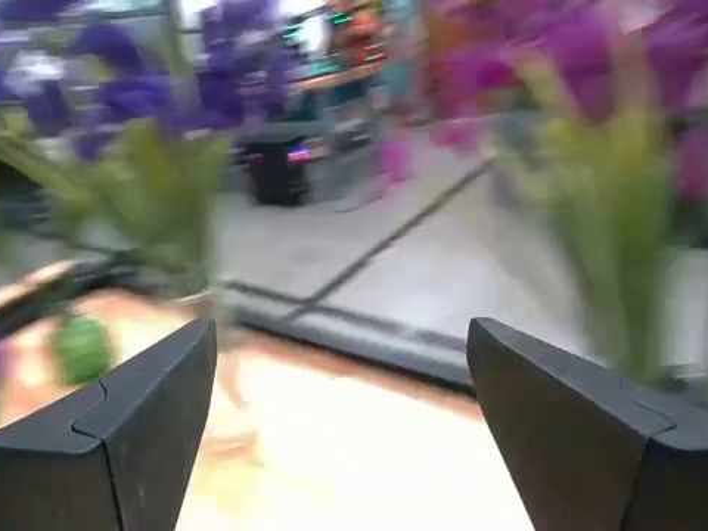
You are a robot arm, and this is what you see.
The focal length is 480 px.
The camera sees point [552, 317] at a depth of 196 cm.
In camera coordinates, point [440, 472] has a depth of 35 cm.
The picture puts point [540, 444] at a depth of 8 cm.
Out of point [124, 183] and point [668, 487], closest to the camera is point [668, 487].
Seen from the camera, of point [382, 418] and point [304, 139] the further one is point [304, 139].
